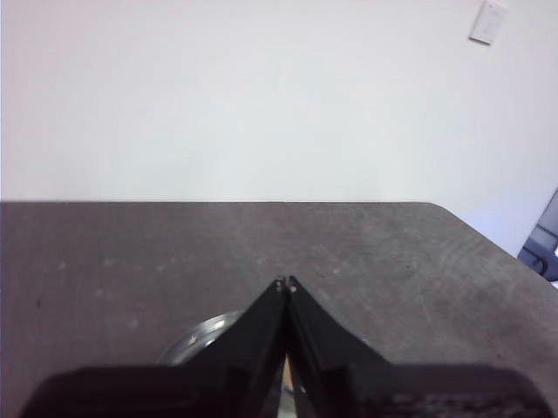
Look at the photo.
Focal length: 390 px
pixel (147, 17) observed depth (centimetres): 66
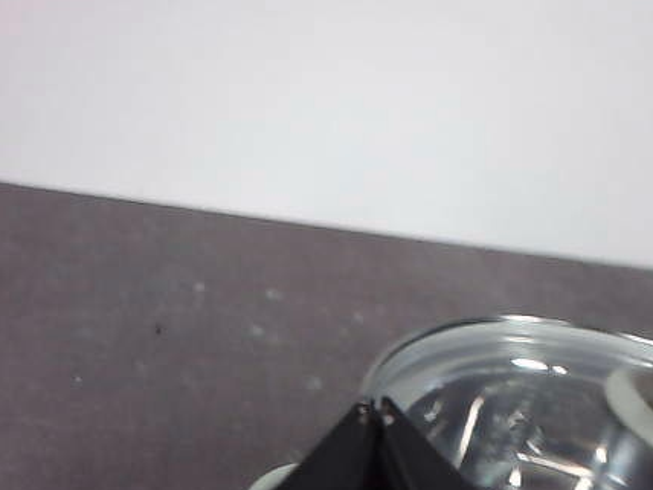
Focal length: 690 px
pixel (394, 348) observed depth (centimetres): 29
